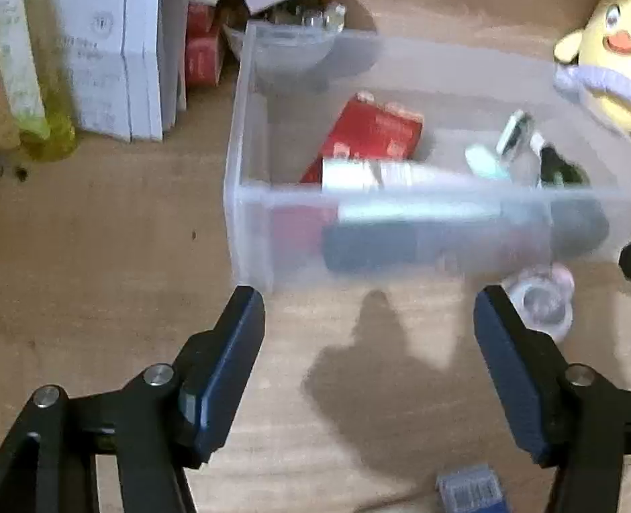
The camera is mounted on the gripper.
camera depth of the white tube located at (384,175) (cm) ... 23
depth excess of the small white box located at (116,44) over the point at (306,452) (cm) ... 5
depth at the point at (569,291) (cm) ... 22
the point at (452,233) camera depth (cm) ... 19
